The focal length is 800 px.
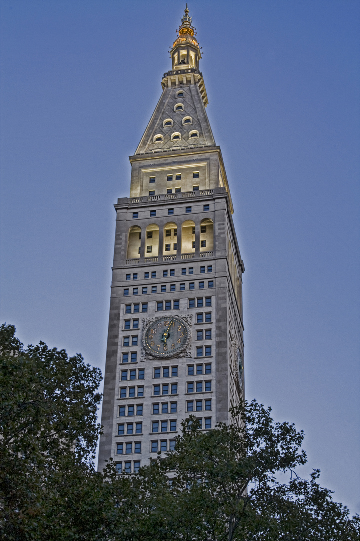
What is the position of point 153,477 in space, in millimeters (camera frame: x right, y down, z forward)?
(-1691, 13316, 51250)

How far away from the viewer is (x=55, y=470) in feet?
149

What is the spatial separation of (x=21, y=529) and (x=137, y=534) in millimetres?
9614

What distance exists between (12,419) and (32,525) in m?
5.23

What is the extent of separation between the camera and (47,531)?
137ft

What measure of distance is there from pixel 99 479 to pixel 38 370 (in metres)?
8.72

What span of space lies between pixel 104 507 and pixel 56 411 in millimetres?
6490

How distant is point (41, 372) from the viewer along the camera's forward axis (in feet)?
141

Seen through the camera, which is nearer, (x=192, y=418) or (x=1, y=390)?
(x=1, y=390)

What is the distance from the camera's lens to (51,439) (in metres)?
46.1

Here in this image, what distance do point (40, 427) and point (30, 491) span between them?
336cm

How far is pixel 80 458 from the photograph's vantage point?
1913 inches

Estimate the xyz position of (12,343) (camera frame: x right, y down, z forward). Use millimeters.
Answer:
(-10528, 4597, 49938)

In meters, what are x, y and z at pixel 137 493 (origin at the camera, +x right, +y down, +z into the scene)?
(-2.57, 13.51, 48.38)

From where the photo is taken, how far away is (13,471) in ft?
131

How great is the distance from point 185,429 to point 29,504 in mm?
16014

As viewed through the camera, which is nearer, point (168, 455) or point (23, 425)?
point (23, 425)

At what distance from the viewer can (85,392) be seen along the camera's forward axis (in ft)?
157

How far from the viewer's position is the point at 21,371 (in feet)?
135

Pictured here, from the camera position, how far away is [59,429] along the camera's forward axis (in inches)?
1772

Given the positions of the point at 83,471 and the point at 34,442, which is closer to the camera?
the point at 34,442
